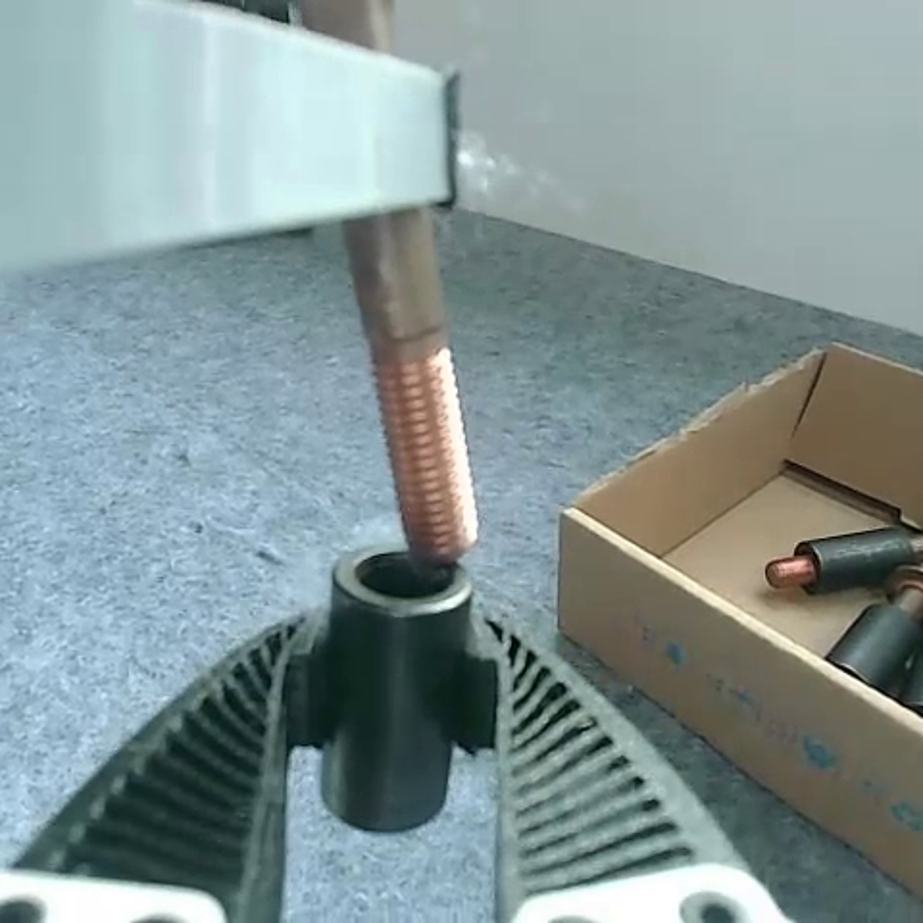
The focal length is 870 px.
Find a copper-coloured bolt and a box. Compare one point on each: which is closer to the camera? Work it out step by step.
Copper-coloured bolt: at (823, 566), depth ~ 28.4 cm
Box: at (850, 441), depth ~ 32.9 cm
Comparison: 28.4 < 32.9
Closer to the camera: copper-coloured bolt
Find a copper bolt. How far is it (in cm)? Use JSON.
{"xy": [410, 408], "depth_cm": 10.5}
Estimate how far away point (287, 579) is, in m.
0.319
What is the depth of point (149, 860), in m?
0.078
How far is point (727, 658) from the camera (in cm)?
22.8
